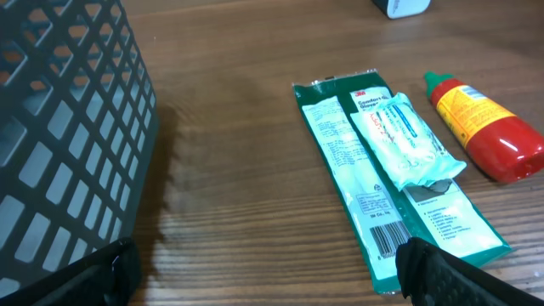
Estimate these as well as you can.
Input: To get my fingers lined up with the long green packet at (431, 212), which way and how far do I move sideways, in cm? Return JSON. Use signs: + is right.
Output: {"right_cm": 16.4}
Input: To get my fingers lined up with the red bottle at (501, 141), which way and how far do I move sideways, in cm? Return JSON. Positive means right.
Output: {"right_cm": 23.7}
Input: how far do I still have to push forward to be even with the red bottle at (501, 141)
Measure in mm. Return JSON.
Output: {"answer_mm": 188}
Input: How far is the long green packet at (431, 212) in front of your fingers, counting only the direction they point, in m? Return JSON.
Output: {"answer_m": 0.157}
